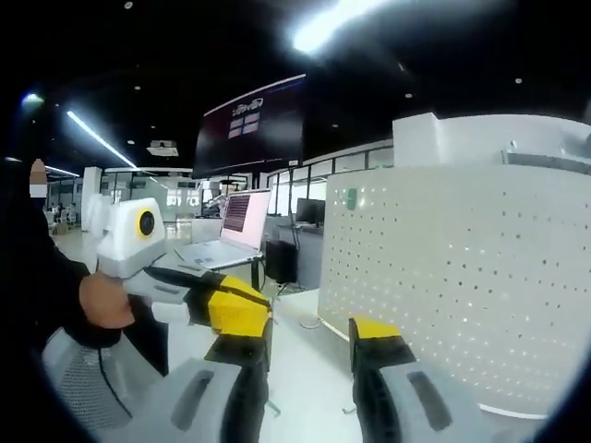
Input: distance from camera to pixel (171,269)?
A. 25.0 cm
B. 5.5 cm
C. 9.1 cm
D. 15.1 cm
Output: D.
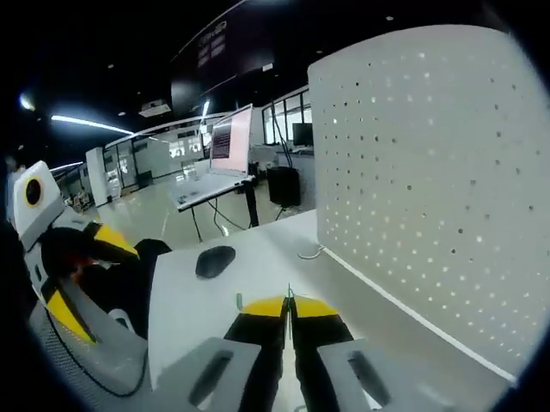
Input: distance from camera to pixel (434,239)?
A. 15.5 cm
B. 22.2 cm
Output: A.
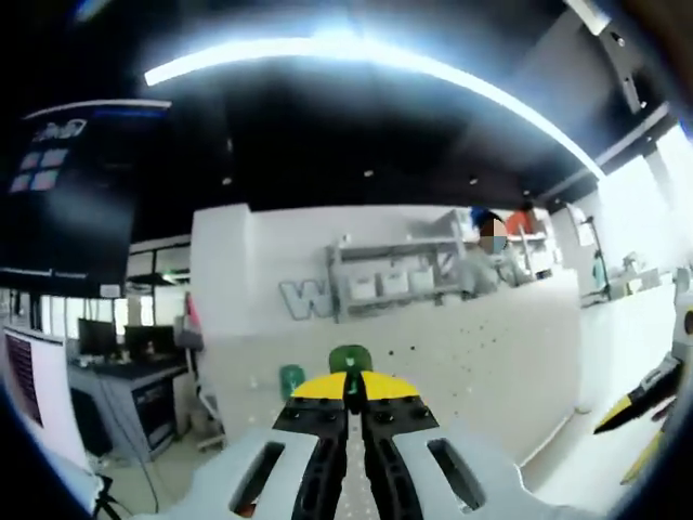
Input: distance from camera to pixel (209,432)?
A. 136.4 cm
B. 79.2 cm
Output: A.
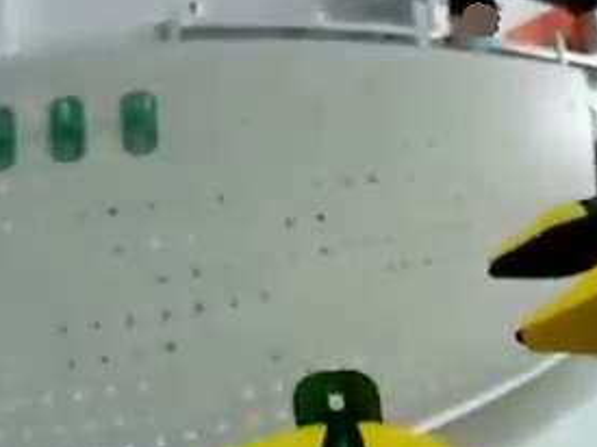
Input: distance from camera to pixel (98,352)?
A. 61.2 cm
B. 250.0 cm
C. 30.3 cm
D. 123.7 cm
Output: C.
